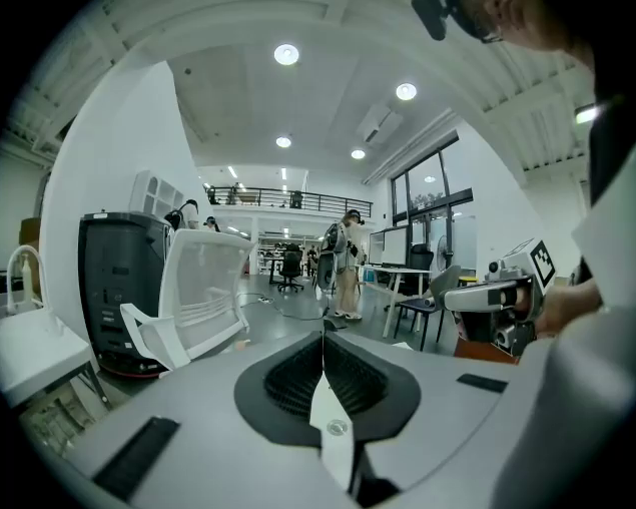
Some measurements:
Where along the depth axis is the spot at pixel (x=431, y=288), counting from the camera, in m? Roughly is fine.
Approx. 1.05 m
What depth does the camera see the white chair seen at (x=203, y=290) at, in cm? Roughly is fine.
Approx. 55 cm
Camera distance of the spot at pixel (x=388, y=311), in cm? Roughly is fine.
Approx. 227 cm
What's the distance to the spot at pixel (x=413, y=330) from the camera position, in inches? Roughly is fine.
Approx. 61 in
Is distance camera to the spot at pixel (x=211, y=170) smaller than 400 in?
Yep
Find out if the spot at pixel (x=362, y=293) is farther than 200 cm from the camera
Yep
